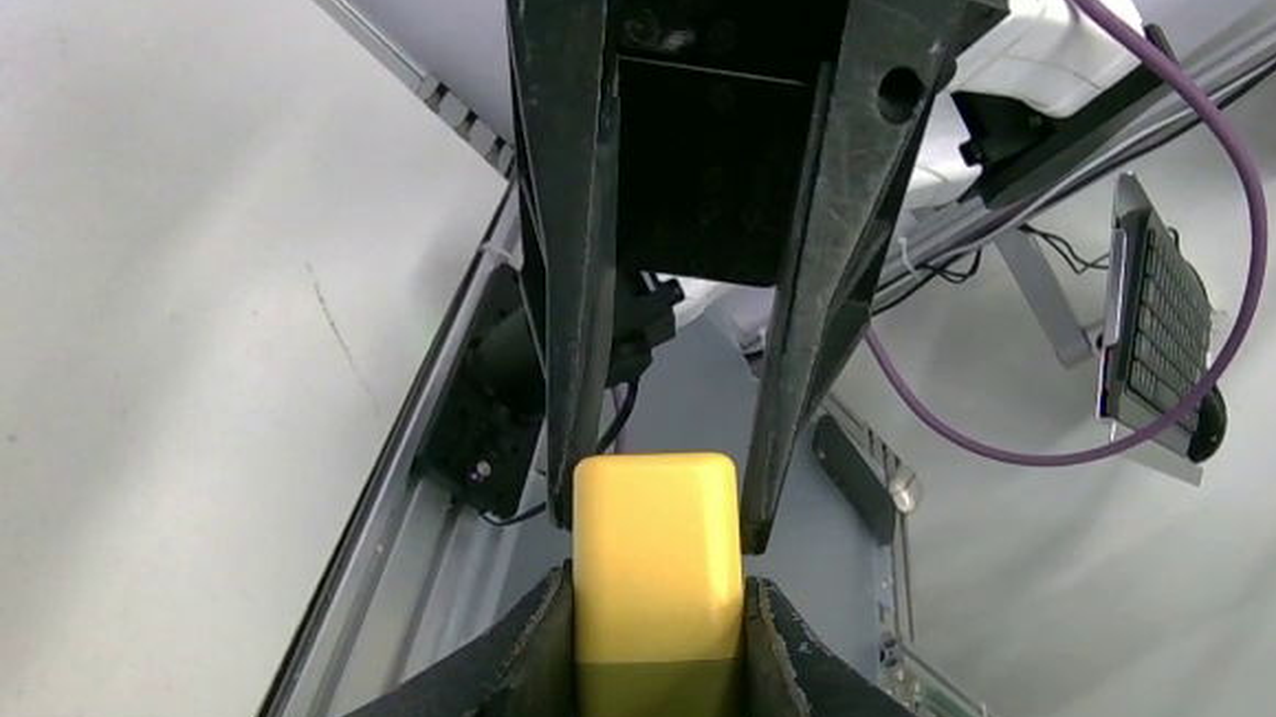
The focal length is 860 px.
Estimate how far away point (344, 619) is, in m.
0.427
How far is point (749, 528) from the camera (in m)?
0.148
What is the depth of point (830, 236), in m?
0.144
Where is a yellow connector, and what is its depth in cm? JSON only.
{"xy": [656, 559], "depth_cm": 13.1}
